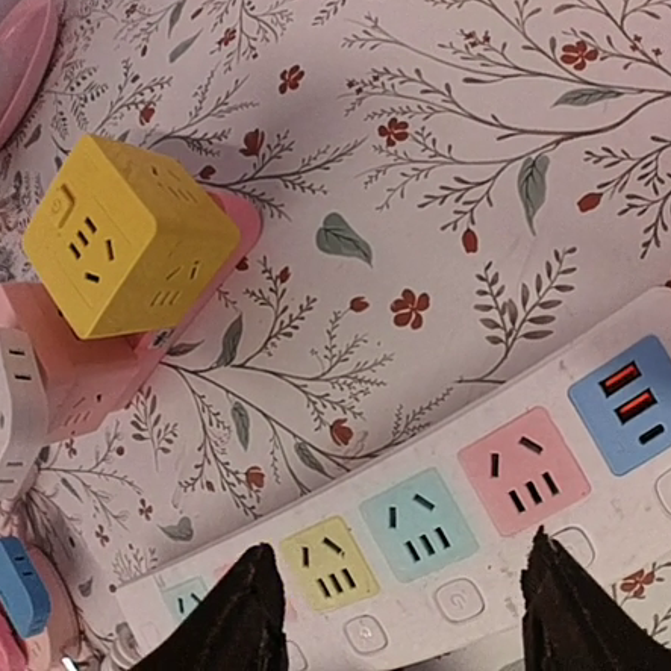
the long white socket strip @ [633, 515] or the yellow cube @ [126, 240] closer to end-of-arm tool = long white socket strip
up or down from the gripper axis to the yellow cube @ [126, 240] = up
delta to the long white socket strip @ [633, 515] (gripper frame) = right by 2.9 inches; down by 1.3 inches; forward by 1.5 inches
